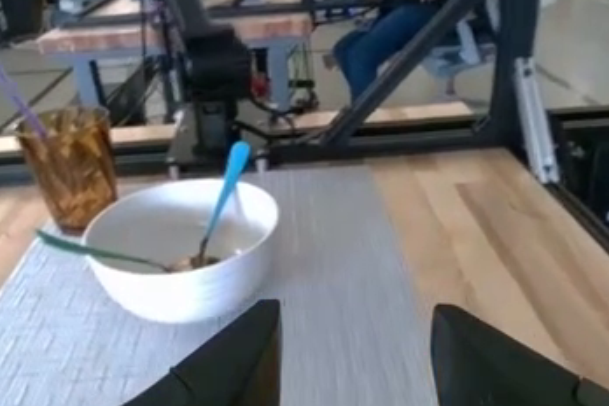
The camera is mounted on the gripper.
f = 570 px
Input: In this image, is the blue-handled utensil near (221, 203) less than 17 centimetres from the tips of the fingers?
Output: no
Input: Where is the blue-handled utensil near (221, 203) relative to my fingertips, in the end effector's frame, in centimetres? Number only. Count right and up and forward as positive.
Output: (-9.6, -9.2, 39.2)
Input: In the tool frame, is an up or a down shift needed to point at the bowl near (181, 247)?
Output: down
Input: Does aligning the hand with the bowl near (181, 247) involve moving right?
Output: no
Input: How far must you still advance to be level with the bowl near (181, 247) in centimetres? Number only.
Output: 39.0
